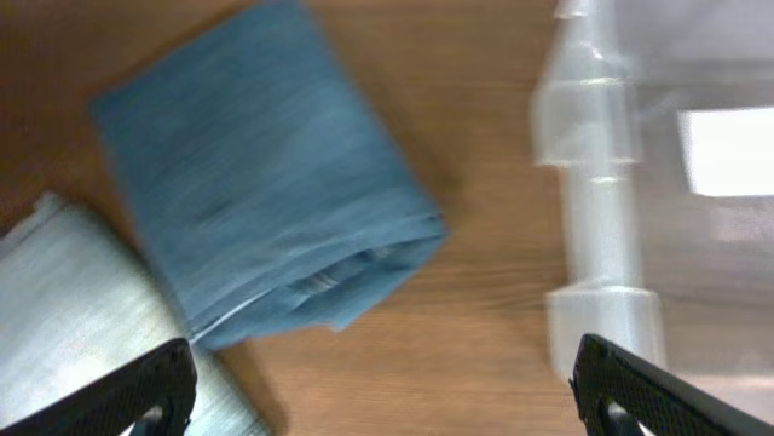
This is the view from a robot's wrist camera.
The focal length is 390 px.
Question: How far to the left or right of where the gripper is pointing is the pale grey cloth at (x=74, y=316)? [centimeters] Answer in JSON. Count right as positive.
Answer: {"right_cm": -22.6}

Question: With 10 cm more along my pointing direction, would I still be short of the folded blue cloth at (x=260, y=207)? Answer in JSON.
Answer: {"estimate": true}

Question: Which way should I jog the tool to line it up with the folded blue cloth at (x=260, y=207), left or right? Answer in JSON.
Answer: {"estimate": "left"}

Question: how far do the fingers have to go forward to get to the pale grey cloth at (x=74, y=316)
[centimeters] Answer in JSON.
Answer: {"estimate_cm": 14.9}

